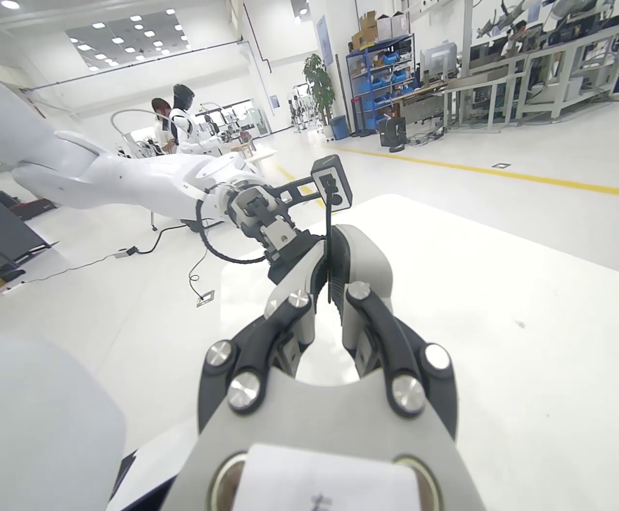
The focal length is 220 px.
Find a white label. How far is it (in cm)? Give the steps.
Position in the image: (280, 478)
Endpoints: (241, 477), (415, 477)
Span in pixels = 415 - 241 = 174 px
Real span ≈ 3.5 cm
Distance = focal length * real span / span in pixels = 220 * 3.5 / 174 = 4.4 cm
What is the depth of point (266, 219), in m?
0.197
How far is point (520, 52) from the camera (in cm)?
283.1
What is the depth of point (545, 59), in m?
2.700
